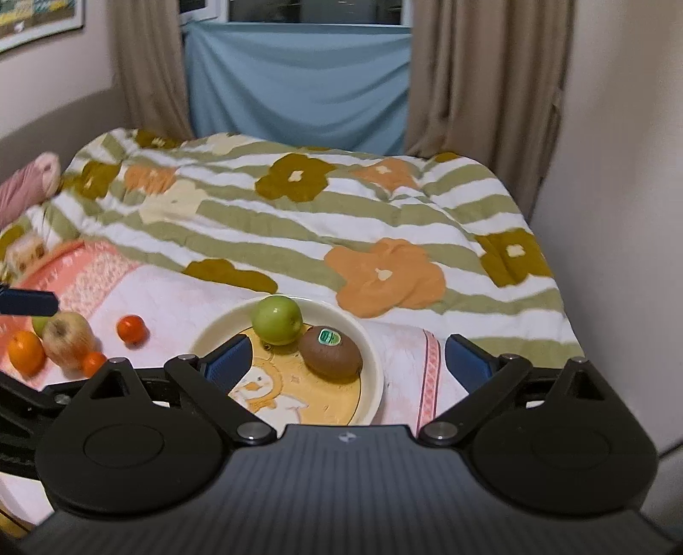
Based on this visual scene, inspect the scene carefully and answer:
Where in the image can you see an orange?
[26,352]

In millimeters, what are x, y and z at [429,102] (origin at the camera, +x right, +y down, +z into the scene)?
(314, -608, 1056)

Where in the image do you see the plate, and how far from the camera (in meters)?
(376, 363), 0.296 meters

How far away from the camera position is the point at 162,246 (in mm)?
783

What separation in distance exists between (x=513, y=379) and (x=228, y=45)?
5.597ft

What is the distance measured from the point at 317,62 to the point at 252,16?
1.407 feet

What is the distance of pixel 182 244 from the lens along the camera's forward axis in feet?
2.618

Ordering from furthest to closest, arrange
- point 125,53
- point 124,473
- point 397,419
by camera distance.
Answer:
1. point 125,53
2. point 397,419
3. point 124,473

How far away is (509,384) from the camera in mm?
73

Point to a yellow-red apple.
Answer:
(68, 340)

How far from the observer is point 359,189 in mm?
886

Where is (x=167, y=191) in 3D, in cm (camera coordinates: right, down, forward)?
(-61.3, -25.5, 95.7)

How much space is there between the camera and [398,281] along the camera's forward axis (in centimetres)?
68.6

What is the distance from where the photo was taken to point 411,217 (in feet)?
2.721

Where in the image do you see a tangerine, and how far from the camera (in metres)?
(132, 330), 0.312 metres

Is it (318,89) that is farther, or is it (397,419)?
(318,89)

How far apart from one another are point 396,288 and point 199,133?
57.35 inches

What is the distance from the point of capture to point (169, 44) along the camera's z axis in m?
1.083

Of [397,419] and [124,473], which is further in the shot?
[397,419]

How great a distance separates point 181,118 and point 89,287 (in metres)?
1.332

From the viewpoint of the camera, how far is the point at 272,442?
5.6cm
